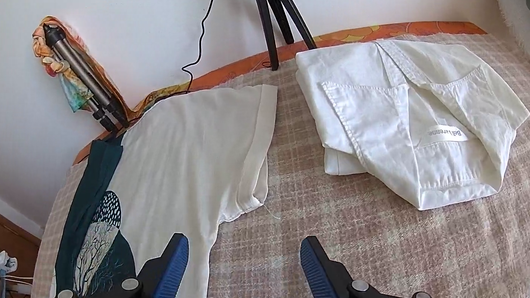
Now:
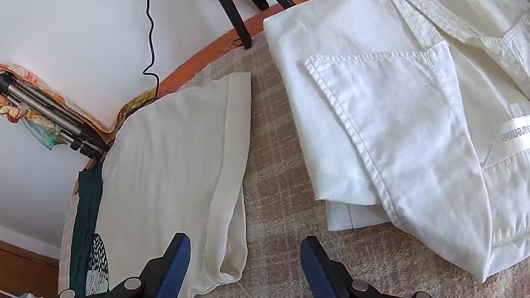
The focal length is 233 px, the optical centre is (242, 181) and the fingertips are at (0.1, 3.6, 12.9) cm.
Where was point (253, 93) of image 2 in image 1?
[278, 100]
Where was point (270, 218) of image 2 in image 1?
[284, 172]
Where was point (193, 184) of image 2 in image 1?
[226, 151]
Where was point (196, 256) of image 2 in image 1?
[228, 194]
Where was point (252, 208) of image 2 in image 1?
[272, 167]
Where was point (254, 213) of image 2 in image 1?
[273, 170]
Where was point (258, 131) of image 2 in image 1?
[279, 124]
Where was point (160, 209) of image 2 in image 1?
[192, 169]
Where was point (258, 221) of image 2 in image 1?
[276, 174]
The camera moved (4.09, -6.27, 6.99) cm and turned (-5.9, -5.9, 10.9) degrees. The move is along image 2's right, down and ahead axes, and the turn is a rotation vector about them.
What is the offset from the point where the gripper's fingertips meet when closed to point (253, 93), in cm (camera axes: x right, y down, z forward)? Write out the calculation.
Match in image 1: (278, 100)
Lens distortion: small
With the camera's turn undone = (278, 100) rotated by (5.9, 5.9, -10.9) degrees = (286, 62)
Shift in x = 286 - 253 = 33 px
Pixels from centre = 286 - 242 = 44 px
Depth = (focal length · move right - pixels from centre · move ahead) / shift = (233 · 4.09 - 44 · 6.99) / 33 = (952.97 - 307.56) / 33 = 645.41 / 33 = 19.6 cm
Right of the camera ≈ 1.0 cm
Down from the camera ≈ -7.8 cm
Offset = (right, down, depth) - fingertips = (1.0, -7.8, 19.6) - (0.1, 3.6, 12.9) = (0.9, -11.4, 6.7) cm
Between the fingers? no
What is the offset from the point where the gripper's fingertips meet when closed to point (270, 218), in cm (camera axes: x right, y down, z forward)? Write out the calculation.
Match in image 1: (284, 172)
Lens distortion: small
With the camera's turn undone = (284, 172) rotated by (5.9, 5.9, -10.9) degrees = (305, 137)
Shift in y = 137 - 218 = -81 px
Pixels from centre = 137 - 181 = -44 px
Depth = (focal length · move down - pixels from centre · move ahead) / shift = (233 · (-6.27) - (-44) · 6.99) / (-81) = (-1460.91 - (-307.56)) / (-81) = -1153.35 / (-81) = 14.2 cm
Right of the camera = (x - centre x) · depth / focal length = (270 - 242) · 14.2 / 233 = 1.7 cm
Down from the camera = (y - centre y) · depth / focal length = (218 - 181) · 14.2 / 233 = 2.3 cm
Offset = (right, down, depth) - fingertips = (1.7, 2.3, 14.2) - (0.1, 3.6, 12.9) = (1.6, -1.3, 1.3) cm
Between the fingers? no
